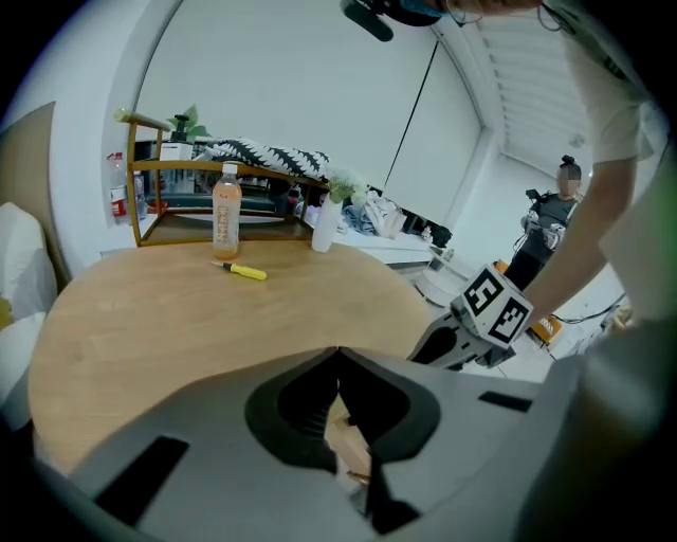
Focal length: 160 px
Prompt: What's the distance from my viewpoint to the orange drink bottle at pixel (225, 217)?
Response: 30.0 cm

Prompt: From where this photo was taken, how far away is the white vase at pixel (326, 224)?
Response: 51.2 cm

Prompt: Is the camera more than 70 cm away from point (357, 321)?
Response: no

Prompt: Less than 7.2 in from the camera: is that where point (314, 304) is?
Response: no

